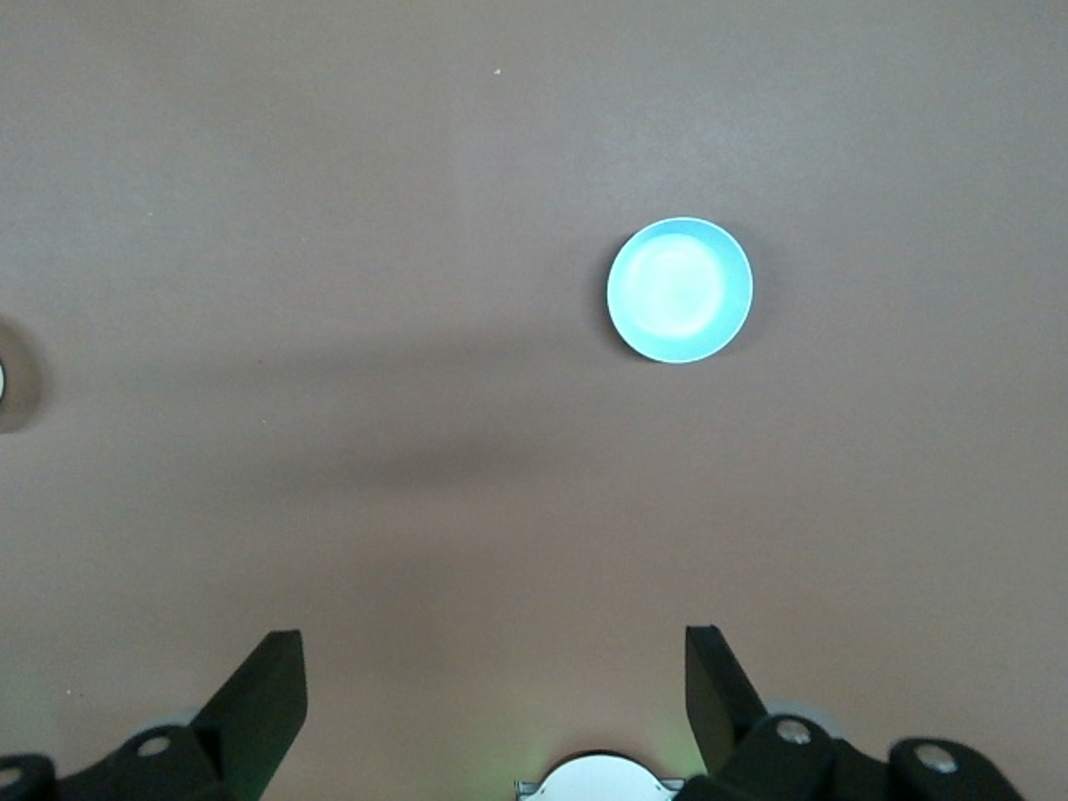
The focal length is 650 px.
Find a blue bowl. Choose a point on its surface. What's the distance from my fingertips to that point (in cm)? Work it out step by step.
Where the fingertips would meet: at (495, 638), depth ≈ 16.4 cm
Blue bowl: at (680, 279), depth ≈ 56.6 cm
Ahead = object depth - fingertip depth = 56.6 - 16.4 = 40.2 cm
Right of the fingertips ≈ 13.5 cm
Down from the fingertips ≈ -16.8 cm
Total distance = √(ahead² + right² + down²) = √(40.2² + 13.5² + (-16.8)²) = 45.6 cm
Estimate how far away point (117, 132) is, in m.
0.563
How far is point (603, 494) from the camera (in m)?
0.626
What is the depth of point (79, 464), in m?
0.650
